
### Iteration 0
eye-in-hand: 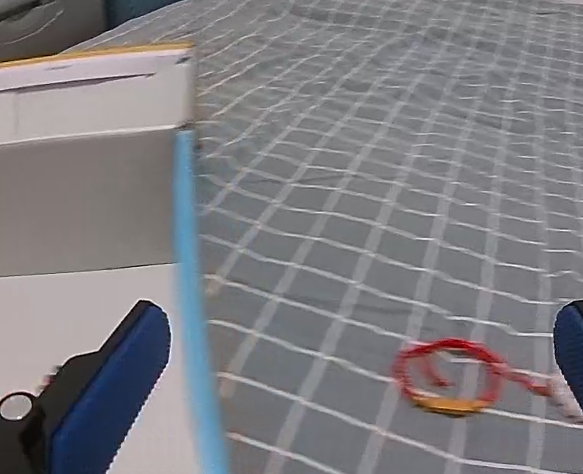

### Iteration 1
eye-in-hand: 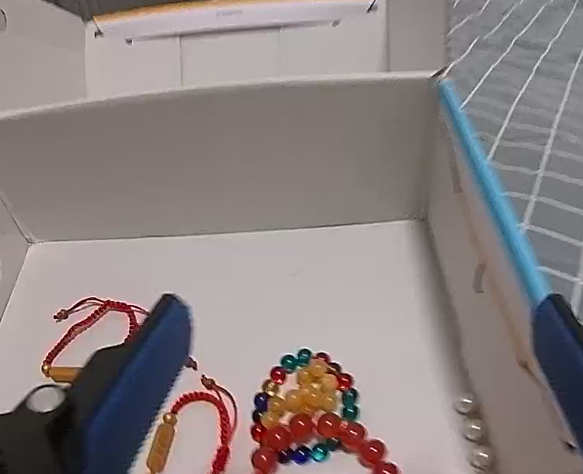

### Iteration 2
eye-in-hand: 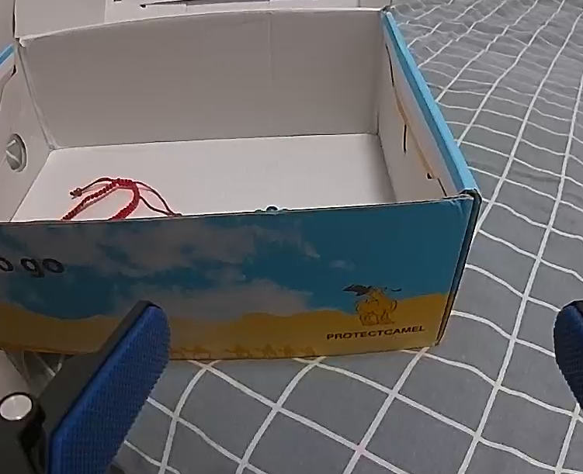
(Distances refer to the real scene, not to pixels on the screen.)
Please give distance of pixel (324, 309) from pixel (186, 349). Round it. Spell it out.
three inches
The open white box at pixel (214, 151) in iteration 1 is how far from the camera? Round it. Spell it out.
twelve inches
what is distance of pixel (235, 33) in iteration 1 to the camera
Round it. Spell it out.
nineteen inches
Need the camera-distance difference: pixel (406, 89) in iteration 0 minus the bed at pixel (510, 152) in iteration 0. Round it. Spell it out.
five inches
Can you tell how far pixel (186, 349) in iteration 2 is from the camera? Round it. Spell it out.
ten inches
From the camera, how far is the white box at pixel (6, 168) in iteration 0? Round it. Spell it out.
twelve inches
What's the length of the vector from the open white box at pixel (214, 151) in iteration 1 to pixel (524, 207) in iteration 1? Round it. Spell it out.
nine inches
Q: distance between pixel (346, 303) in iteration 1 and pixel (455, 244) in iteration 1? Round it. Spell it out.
three inches
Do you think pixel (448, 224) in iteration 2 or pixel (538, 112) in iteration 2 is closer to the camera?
pixel (448, 224) in iteration 2
